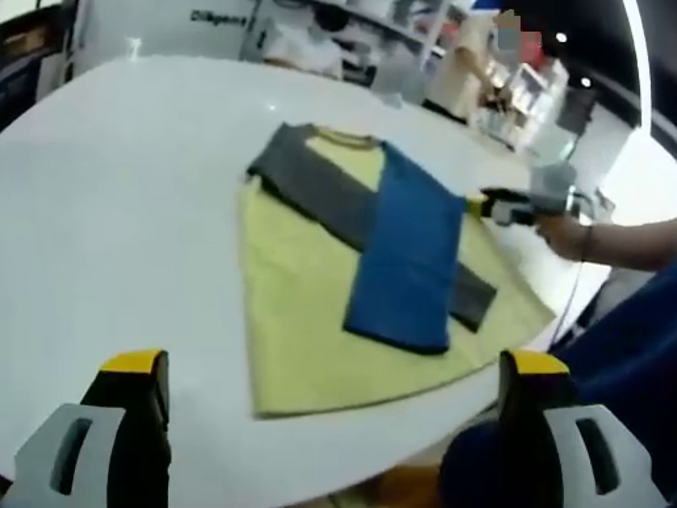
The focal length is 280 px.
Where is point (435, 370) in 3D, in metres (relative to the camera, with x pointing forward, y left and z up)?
(0.197, -0.076, -0.092)

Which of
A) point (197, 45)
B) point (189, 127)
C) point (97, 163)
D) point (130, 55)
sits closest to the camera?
point (97, 163)

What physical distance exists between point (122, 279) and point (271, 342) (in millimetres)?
118

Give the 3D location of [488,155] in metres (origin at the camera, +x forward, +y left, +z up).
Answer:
(1.005, -0.635, 0.400)

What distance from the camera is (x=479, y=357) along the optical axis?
22.0cm

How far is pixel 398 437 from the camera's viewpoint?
0.150 metres

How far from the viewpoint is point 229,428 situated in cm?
12.4

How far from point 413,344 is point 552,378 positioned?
0.447 feet

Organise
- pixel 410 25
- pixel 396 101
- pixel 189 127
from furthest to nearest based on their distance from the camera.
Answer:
pixel 410 25 > pixel 396 101 > pixel 189 127

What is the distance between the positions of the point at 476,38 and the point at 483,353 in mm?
1684

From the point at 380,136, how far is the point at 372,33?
8.920 feet

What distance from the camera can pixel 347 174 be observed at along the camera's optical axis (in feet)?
1.227

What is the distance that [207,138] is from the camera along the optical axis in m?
0.331

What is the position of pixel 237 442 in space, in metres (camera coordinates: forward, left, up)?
(0.120, 0.054, -0.104)

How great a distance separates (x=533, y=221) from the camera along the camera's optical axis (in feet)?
1.150

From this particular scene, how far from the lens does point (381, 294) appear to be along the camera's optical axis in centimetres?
23.4

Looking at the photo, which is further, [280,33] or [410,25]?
[410,25]

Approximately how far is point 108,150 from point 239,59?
8.403ft

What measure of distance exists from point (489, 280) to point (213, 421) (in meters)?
0.323

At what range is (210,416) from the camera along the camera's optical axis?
0.125 m

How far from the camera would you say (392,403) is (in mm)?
168

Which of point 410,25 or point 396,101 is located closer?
point 396,101

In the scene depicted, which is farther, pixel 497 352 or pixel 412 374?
pixel 497 352
